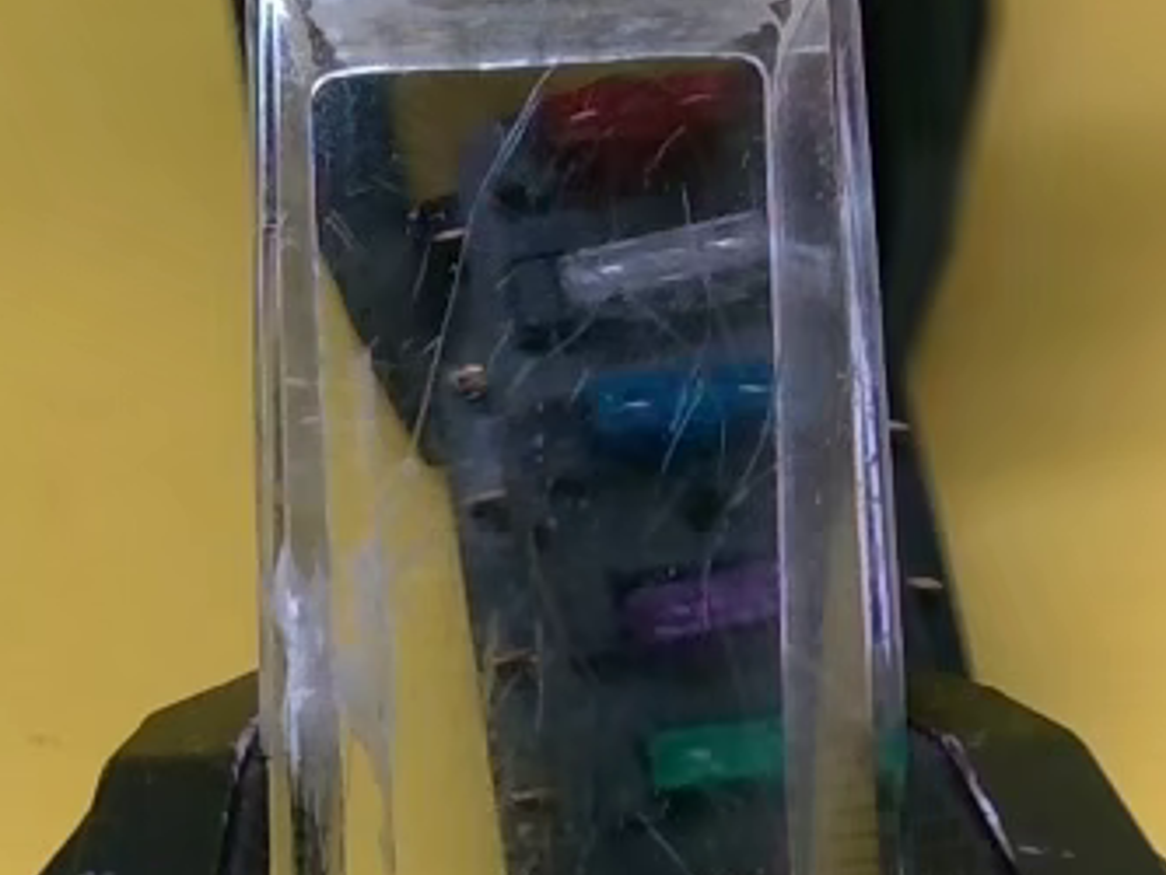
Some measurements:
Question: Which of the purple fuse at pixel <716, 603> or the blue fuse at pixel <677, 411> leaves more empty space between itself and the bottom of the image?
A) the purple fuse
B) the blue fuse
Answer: B

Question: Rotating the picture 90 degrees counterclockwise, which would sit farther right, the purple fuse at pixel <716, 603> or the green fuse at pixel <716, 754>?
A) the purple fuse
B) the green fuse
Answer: B

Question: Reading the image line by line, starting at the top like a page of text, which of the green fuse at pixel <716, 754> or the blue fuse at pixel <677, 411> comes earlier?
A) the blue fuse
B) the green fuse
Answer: A

